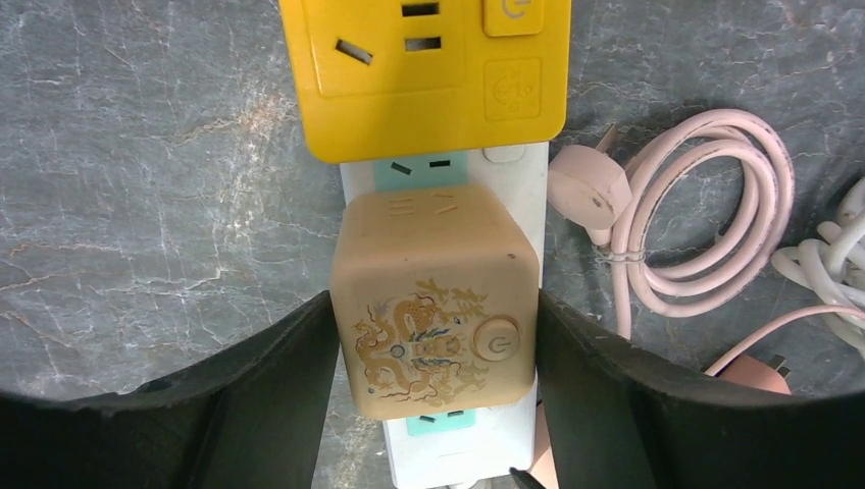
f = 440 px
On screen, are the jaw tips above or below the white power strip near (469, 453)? Above.
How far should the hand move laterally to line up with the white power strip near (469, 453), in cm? Right 1.8cm.
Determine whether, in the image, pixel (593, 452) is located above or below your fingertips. Below.
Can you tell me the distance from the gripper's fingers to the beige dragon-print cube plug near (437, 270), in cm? 3.9cm.
